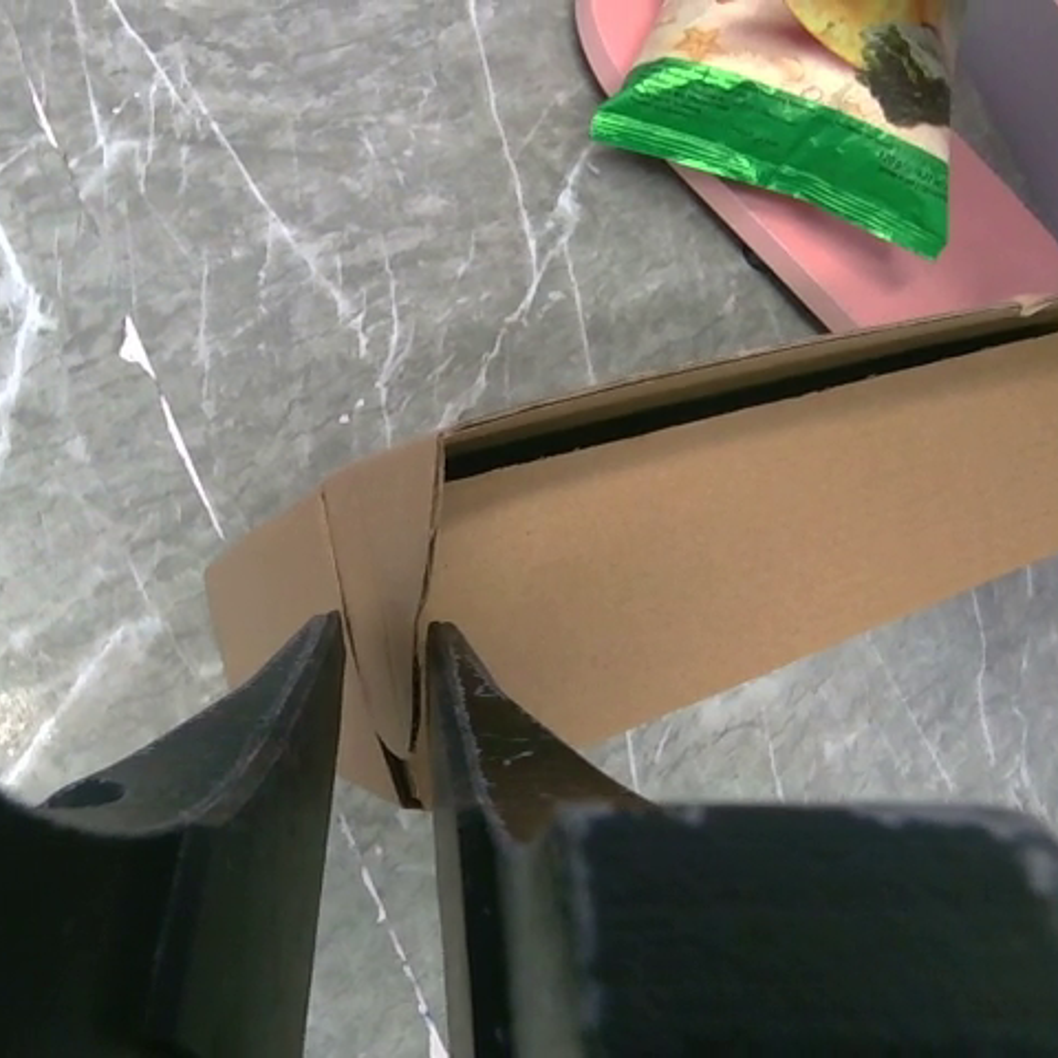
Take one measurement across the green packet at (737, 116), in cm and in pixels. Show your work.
Actual size ≈ 16.3 cm
Endpoints: (601, 109), (949, 129)
Apparent size = √((949 - 601)² + (129 - 109)²) = 349 px
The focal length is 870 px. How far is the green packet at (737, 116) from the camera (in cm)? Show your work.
Distance from the camera = focal length · actual size / apparent size = 870 · 16.3 / 349 = 40.6 cm
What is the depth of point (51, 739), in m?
0.307
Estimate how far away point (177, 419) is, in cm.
35.0
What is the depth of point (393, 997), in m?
0.323
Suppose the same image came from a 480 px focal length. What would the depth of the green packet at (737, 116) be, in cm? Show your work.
Distance from the camera = focal length · actual size / apparent size = 480 · 16.3 / 349 = 22.4 cm
